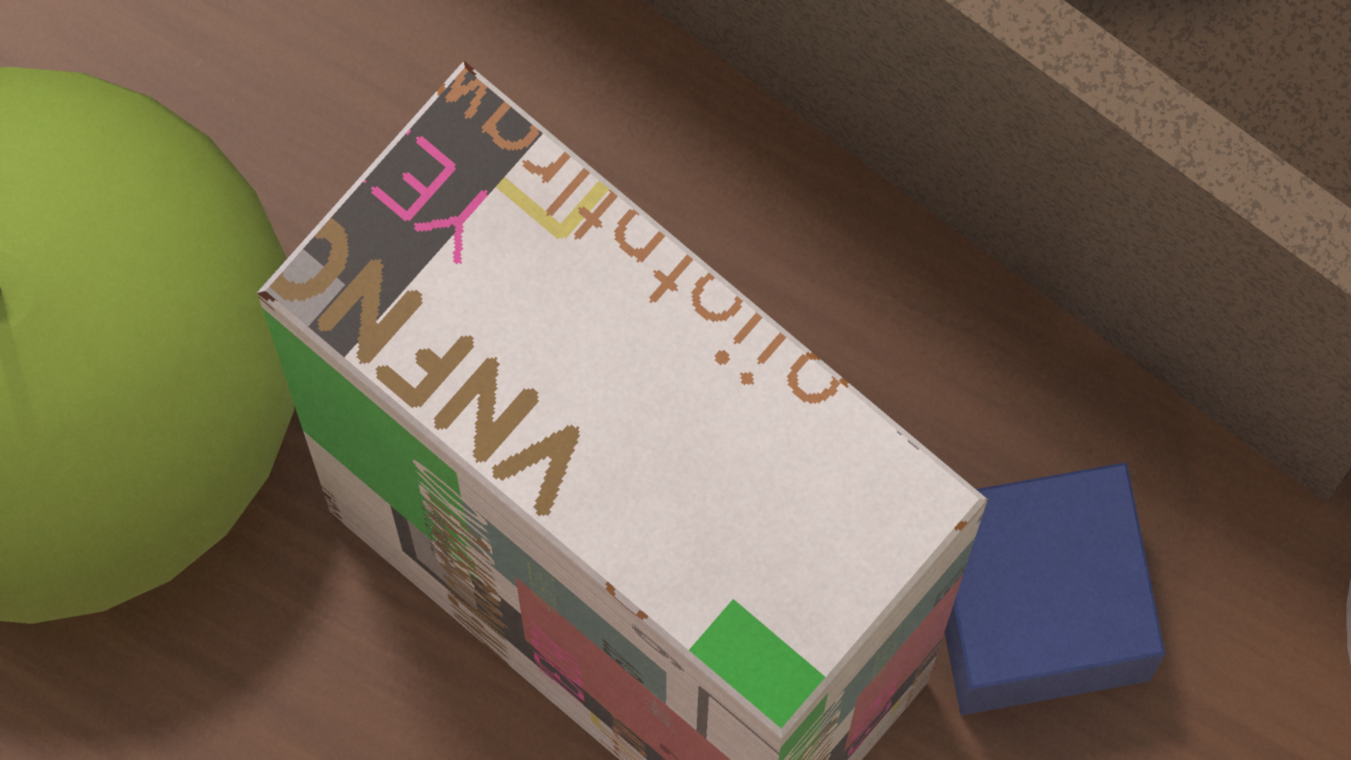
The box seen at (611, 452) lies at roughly 0.728m from the camera.
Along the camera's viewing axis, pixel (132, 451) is 0.830m out.
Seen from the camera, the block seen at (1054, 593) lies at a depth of 0.864m.
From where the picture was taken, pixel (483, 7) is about 0.912m away.
